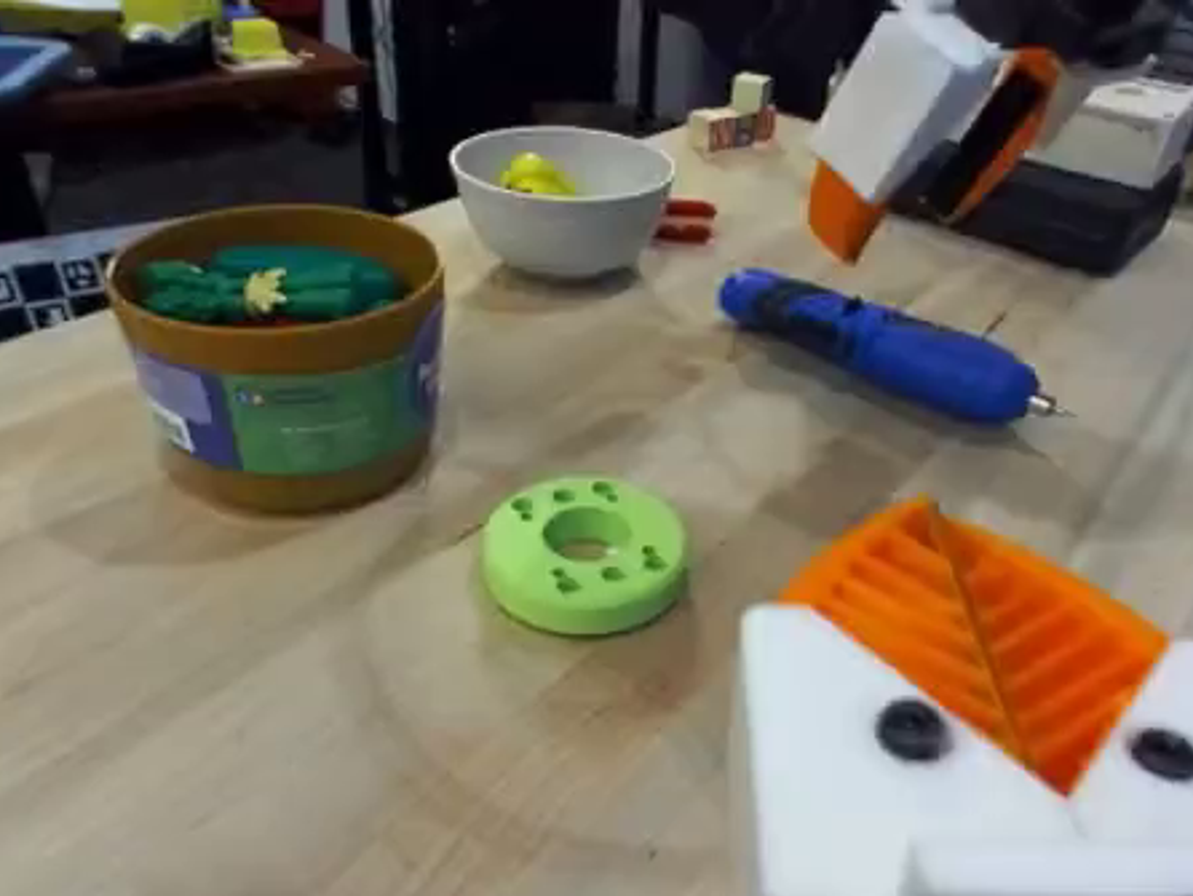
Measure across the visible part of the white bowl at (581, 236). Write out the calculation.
Real span: about 12.8 cm
Edges: (464, 201), (664, 201)
Span in pixels = 664 - 464 = 200 px
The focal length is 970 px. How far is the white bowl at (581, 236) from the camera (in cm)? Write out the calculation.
Distance = focal length * real span / span in pixels = 970 * 12.8 / 200 = 62.1 cm
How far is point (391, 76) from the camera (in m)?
2.152
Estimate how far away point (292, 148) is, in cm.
346.5
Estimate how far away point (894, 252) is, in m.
0.768
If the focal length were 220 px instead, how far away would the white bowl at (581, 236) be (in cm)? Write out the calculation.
Distance = focal length * real span / span in pixels = 220 * 12.8 / 200 = 14.1 cm
